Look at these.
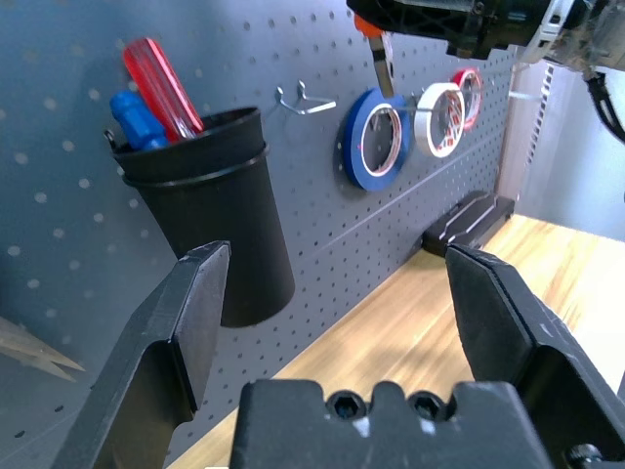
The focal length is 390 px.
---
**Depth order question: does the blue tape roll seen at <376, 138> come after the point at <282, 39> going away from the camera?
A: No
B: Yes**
B

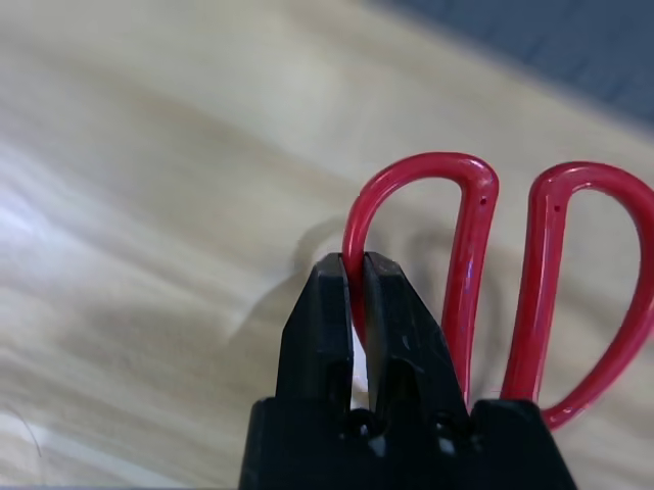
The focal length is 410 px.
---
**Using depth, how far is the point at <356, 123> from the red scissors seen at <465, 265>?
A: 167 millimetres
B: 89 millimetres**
B

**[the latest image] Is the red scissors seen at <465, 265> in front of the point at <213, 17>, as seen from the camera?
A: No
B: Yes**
B

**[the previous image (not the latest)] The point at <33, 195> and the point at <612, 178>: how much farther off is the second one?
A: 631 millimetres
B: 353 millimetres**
A

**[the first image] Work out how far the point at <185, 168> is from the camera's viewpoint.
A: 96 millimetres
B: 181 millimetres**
B

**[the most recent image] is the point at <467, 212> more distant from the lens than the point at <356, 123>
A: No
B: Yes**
A

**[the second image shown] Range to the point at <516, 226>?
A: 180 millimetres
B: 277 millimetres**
A

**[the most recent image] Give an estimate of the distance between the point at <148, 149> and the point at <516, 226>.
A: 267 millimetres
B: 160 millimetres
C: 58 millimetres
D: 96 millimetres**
B

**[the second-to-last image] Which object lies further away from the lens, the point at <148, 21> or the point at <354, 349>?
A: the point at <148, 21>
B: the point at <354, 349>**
B

